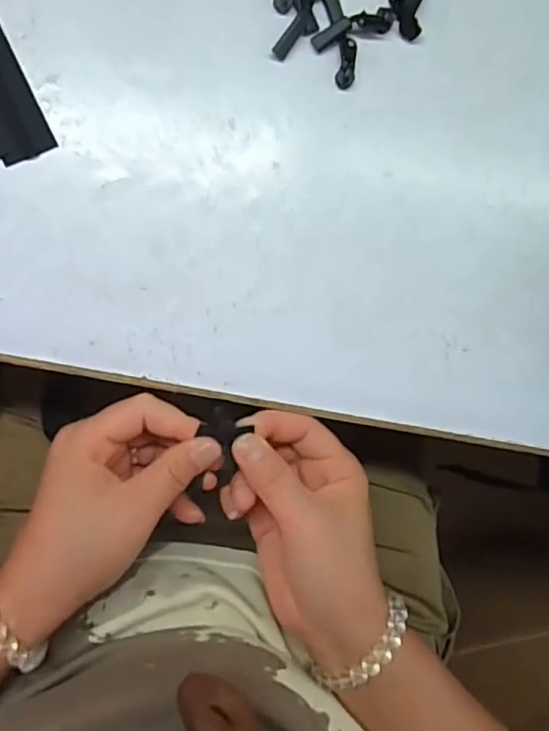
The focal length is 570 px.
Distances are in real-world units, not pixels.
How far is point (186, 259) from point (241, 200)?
0.046 metres

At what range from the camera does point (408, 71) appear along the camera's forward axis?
326 millimetres

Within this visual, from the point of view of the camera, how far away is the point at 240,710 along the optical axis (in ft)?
0.844

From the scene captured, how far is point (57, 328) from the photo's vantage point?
12.12 inches

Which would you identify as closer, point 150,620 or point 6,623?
point 6,623

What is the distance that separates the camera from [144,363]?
0.318 m

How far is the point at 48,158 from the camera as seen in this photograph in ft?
0.979

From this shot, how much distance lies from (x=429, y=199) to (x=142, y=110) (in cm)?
17.5

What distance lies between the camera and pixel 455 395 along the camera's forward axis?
0.353 meters

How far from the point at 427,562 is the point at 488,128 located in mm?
337

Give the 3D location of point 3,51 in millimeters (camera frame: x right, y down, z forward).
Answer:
(-148, -171, 287)

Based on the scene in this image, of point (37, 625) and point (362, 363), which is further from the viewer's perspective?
point (362, 363)

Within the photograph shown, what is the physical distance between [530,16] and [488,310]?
0.593 feet

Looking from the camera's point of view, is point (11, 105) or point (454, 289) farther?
point (454, 289)

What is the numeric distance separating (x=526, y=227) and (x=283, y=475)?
204 mm

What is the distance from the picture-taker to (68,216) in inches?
11.96

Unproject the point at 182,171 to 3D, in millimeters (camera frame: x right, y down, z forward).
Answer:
(-52, -109, 308)

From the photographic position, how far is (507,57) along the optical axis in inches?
13.20

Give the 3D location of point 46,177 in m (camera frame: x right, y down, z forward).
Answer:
(-0.126, -0.104, 0.299)

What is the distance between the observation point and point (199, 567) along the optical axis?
0.361 metres

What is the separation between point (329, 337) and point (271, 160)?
0.108m
